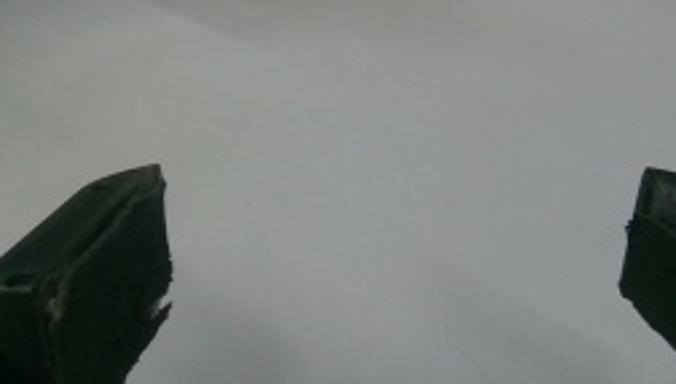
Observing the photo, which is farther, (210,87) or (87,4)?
(87,4)

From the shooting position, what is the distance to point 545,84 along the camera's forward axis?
254mm

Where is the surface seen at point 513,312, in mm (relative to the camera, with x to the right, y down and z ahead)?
(50, 34, 168)

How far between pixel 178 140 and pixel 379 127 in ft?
0.25

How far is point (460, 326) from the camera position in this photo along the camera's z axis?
164 mm

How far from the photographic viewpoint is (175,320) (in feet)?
0.53

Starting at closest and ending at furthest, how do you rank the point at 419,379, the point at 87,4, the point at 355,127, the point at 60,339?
the point at 60,339 → the point at 419,379 → the point at 355,127 → the point at 87,4

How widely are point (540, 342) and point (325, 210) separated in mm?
77

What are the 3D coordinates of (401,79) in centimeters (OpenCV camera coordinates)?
(2.7, -4.9, 25.2)

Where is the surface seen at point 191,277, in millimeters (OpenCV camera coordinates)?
(-43, 25, 173)

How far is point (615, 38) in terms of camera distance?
0.28m

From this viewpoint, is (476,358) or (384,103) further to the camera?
(384,103)

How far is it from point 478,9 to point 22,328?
286 millimetres

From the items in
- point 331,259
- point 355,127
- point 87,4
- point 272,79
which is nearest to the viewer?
point 331,259

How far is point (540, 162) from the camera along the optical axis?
0.21 meters

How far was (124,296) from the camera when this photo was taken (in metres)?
0.08

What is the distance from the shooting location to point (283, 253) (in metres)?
0.18

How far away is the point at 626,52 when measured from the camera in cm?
27.5

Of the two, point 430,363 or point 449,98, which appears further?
point 449,98

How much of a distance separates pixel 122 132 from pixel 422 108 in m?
0.12

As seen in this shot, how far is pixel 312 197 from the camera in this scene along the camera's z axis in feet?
0.65

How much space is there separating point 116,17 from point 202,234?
0.15 meters

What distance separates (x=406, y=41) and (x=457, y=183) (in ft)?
0.32
